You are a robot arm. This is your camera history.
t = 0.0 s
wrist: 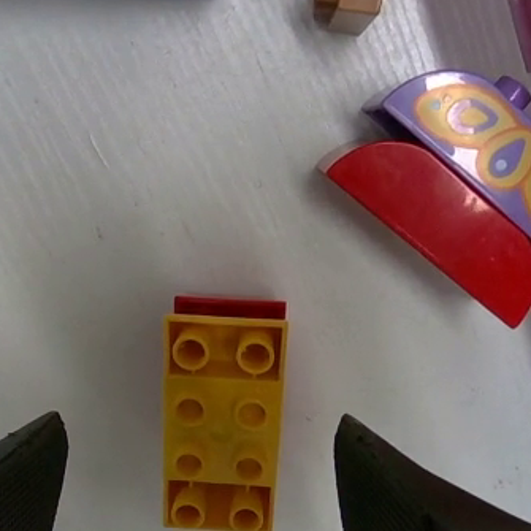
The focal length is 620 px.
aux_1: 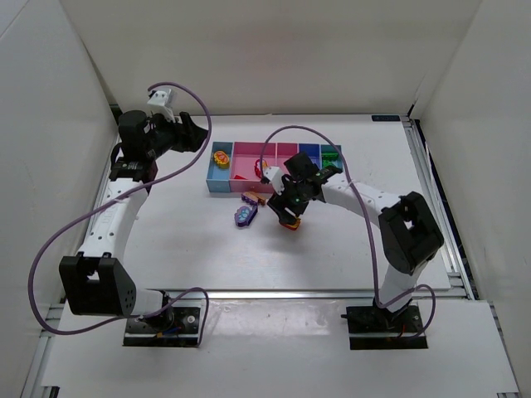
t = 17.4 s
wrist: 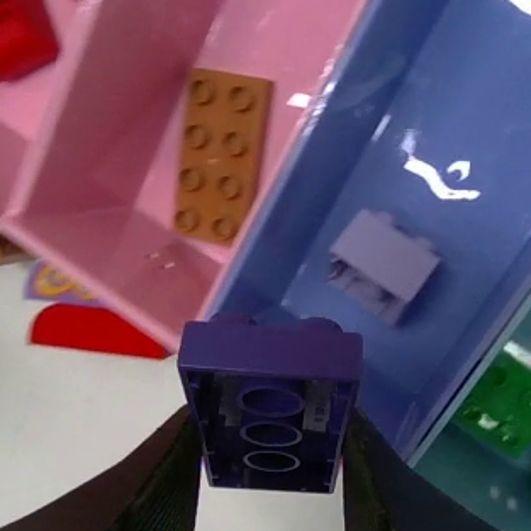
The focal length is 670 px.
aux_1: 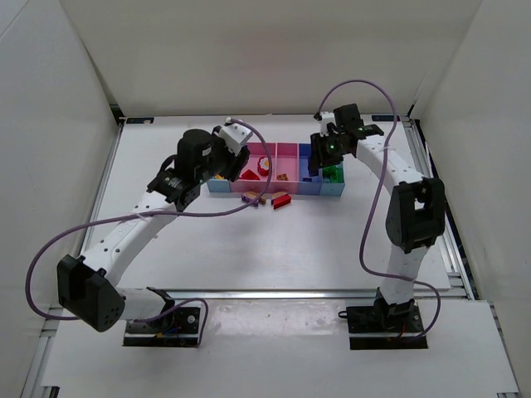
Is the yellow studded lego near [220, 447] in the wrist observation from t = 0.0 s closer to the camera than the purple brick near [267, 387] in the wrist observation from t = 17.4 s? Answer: No
